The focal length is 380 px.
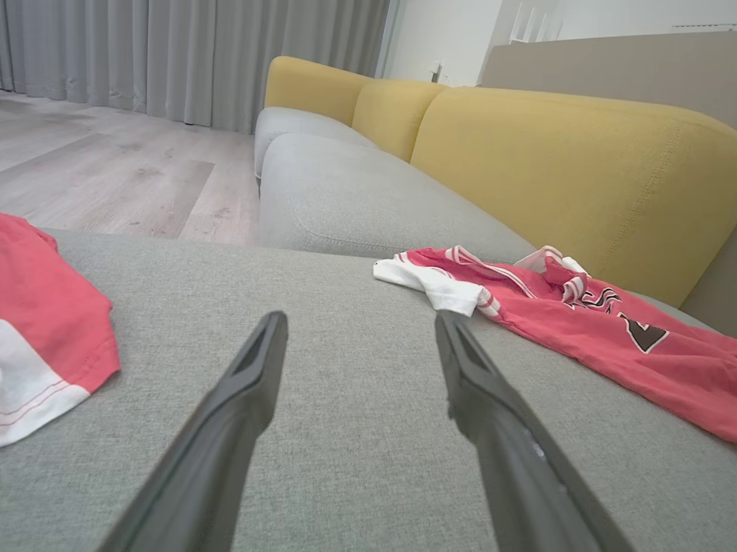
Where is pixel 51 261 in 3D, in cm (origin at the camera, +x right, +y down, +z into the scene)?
(-21.9, -1.0, 24.9)

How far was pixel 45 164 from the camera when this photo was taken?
153.2 cm

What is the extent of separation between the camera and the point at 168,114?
3138 millimetres

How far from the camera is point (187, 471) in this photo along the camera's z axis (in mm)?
58

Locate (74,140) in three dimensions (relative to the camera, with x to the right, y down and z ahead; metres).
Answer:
(-1.563, -0.723, 1.936)

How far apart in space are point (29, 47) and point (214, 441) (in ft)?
13.073

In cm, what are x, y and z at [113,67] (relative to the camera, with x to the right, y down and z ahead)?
(-200.3, -164.2, 288.9)

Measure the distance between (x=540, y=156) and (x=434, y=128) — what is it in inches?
26.18

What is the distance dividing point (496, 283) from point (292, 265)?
0.744 ft

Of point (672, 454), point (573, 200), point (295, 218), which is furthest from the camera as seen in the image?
point (573, 200)

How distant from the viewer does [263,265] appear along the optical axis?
1.200 ft

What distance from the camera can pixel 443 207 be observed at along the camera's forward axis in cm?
82.8

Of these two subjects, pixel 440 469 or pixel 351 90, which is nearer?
pixel 440 469

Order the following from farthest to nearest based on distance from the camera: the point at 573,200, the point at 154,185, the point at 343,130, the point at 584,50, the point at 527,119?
1. the point at 343,130
2. the point at 154,185
3. the point at 584,50
4. the point at 527,119
5. the point at 573,200

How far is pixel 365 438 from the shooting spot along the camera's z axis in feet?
0.660

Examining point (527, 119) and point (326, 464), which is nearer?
point (326, 464)

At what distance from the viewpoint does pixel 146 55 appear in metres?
2.923

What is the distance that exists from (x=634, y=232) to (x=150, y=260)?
2.631 ft

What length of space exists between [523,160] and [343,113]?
1.951 m

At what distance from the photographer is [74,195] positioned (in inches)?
51.86

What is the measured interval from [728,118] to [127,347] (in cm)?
119.3

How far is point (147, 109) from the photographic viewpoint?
10.085ft

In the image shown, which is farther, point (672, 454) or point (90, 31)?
point (90, 31)
